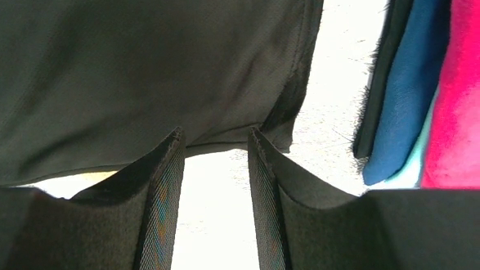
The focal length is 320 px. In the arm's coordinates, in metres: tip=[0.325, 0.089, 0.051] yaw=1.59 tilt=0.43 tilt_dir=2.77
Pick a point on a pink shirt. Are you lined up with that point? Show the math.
Pink shirt: at (455, 97)
Where the gripper would land: (204, 94)
Error right in the picture: about 0.117 m
Error up in the picture: about 0.013 m
Picture right, in the arm's axes = (cos(yaw), sin(yaw)) = (cos(1.59), sin(1.59)) = (-0.019, 1.000)
Picture up, in the arm's axes = (-sin(yaw), cos(yaw)) = (-1.000, -0.019)
Move = error right * picture right + error up * picture up = 0.117 * (-0.019, 1.000) + 0.013 * (-1.000, -0.019) = (-0.015, 0.117) m
Goal = tip + move = (0.325, 0.089) + (-0.015, 0.117) = (0.310, 0.206) m
Length of the move = sqrt((-0.015)^2 + 0.117^2) = 0.118 m
Lined up (within 0.02 m)? 0.118 >= 0.02, so no
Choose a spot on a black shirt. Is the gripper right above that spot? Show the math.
Black shirt: at (120, 15)
Where the gripper would land: (204, 94)
Error right in the picture: about -0.040 m
Error up in the picture: about 0.048 m
Picture right, in the arm's axes = (cos(yaw), sin(yaw)) = (cos(1.59), sin(1.59)) = (-0.019, 1.000)
Picture up, in the arm's axes = (-sin(yaw), cos(yaw)) = (-1.000, -0.019)
Move = error right * picture right + error up * picture up = -0.040 * (-0.019, 1.000) + 0.048 * (-1.000, -0.019) = (-0.047, -0.041) m
Goal = tip + move = (0.325, 0.089) + (-0.047, -0.041) = (0.278, 0.048) m
Length of the move = sqrt((-0.047)^2 + (-0.041)^2) = 0.062 m
Lined up (within 0.02 m)? 0.062 >= 0.02, so no
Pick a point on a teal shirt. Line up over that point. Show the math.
Teal shirt: at (419, 155)
Where the gripper would land: (204, 94)
Error right in the picture: about 0.128 m
Error up in the picture: about -0.038 m
Picture right, in the arm's axes = (cos(yaw), sin(yaw)) = (cos(1.59), sin(1.59)) = (-0.019, 1.000)
Picture up, in the arm's axes = (-sin(yaw), cos(yaw)) = (-1.000, -0.019)
Move = error right * picture right + error up * picture up = 0.128 * (-0.019, 1.000) + (-0.038) * (-1.000, -0.019) = (0.036, 0.129) m
Goal = tip + move = (0.325, 0.089) + (0.036, 0.129) = (0.361, 0.218) m
Length of the move = sqrt(0.036^2 + 0.129^2) = 0.134 m
Already lined up (within 0.02 m)? 0.134 >= 0.02, so no
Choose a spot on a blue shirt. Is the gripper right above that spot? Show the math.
Blue shirt: at (414, 56)
Where the gripper would land: (204, 94)
Error right in the picture: about 0.110 m
Error up in the picture: about 0.025 m
Picture right, in the arm's axes = (cos(yaw), sin(yaw)) = (cos(1.59), sin(1.59)) = (-0.019, 1.000)
Picture up, in the arm's axes = (-sin(yaw), cos(yaw)) = (-1.000, -0.019)
Move = error right * picture right + error up * picture up = 0.110 * (-0.019, 1.000) + 0.025 * (-1.000, -0.019) = (-0.027, 0.110) m
Goal = tip + move = (0.325, 0.089) + (-0.027, 0.110) = (0.298, 0.199) m
Length of the move = sqrt((-0.027)^2 + 0.110^2) = 0.113 m
Lined up (within 0.02 m)? 0.113 >= 0.02, so no
